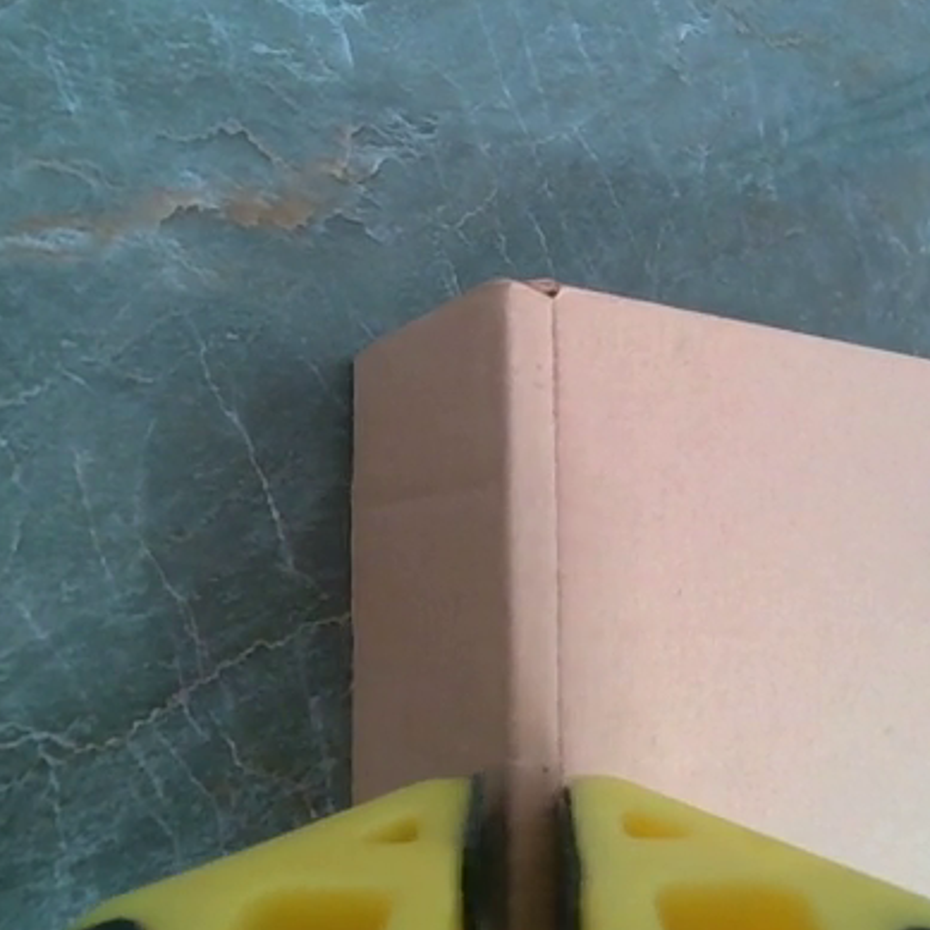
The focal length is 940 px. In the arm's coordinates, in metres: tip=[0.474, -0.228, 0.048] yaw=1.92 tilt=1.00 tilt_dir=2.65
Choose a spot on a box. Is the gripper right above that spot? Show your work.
Box: at (780, 579)
Where the gripper would land: (516, 823)
Gap right in the picture ≈ 0.025 m
Gap up in the picture ≈ 0.024 m
Picture right, in the arm's axes = (cos(yaw), sin(yaw)) = (cos(1.92), sin(1.92)) = (-0.342, 0.940)
Picture up, in the arm's axes = (-sin(yaw), cos(yaw)) = (-0.940, -0.342)
Move = gap right * picture right + gap up * picture up = 0.025 * (-0.342, 0.940) + 0.024 * (-0.940, -0.342) = (-0.031, 0.015) m
Target = tip + move = (0.474, -0.228) + (-0.031, 0.015) = (0.443, -0.213) m
Distance to move = sqrt((-0.031)^2 + 0.015^2) = 0.034 m
Lined up (within 0.02 m)? 0.034 >= 0.02, so no
